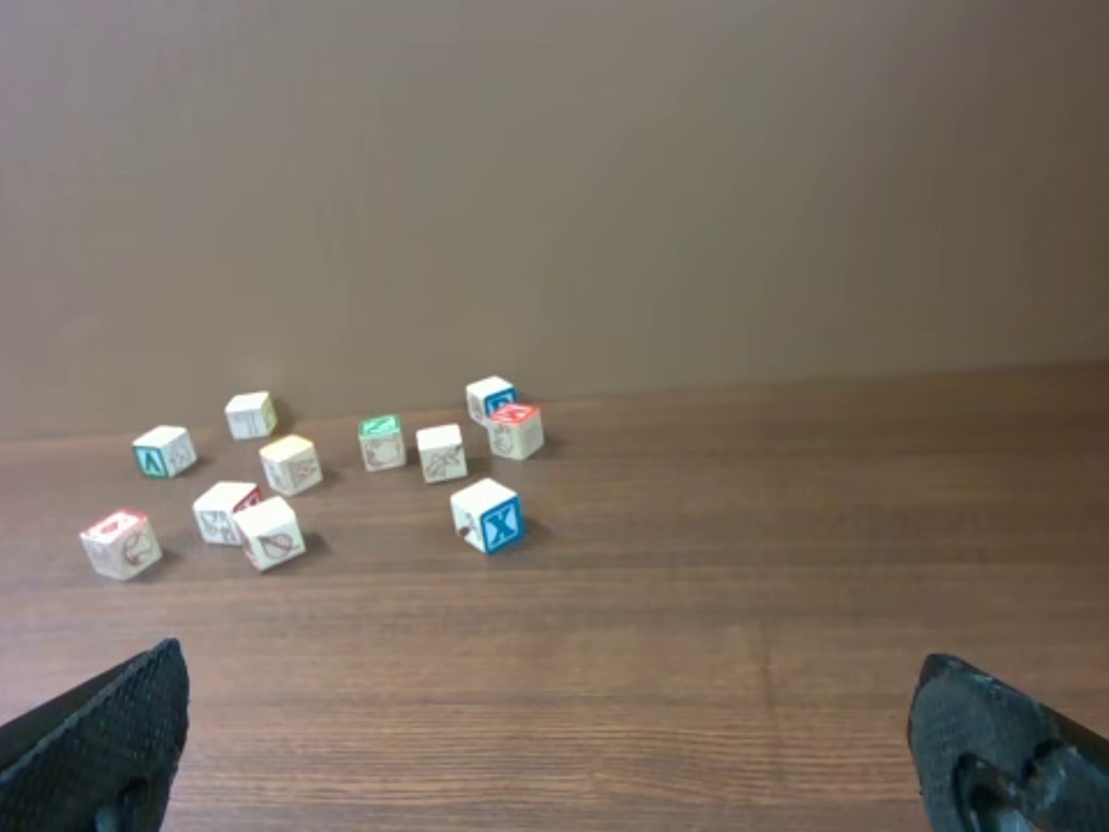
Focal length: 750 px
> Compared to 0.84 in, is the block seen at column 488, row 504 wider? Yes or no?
yes
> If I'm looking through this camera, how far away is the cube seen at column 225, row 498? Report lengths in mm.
approximately 487 mm
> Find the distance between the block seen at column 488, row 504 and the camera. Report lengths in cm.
approximately 44.6 cm
